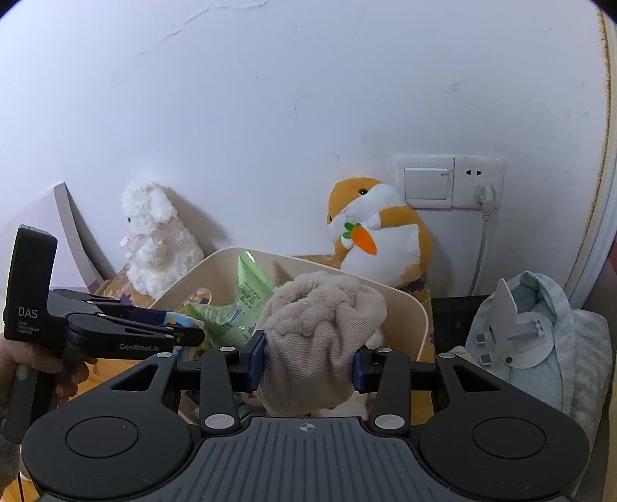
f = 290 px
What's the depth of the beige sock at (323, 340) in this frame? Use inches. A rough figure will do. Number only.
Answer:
4
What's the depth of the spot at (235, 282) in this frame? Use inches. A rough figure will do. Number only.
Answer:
16
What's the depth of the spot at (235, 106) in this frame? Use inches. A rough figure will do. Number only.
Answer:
14
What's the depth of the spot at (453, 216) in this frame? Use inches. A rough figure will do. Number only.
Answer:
18
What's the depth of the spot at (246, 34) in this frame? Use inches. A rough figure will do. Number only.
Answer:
11
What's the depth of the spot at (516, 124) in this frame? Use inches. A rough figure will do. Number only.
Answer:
13
